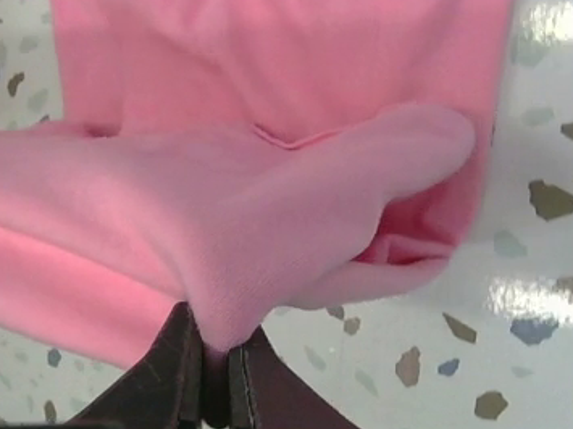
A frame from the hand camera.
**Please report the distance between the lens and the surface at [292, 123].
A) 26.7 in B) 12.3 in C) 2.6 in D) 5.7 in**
B) 12.3 in

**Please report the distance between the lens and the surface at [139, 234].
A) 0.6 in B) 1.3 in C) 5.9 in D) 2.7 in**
C) 5.9 in

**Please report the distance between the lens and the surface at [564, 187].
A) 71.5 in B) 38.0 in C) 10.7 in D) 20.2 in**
C) 10.7 in

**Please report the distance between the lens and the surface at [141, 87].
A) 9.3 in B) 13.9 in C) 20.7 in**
B) 13.9 in

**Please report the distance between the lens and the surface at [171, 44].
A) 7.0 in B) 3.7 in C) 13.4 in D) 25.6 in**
C) 13.4 in

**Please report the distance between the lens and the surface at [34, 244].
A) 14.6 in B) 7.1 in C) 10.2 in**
B) 7.1 in

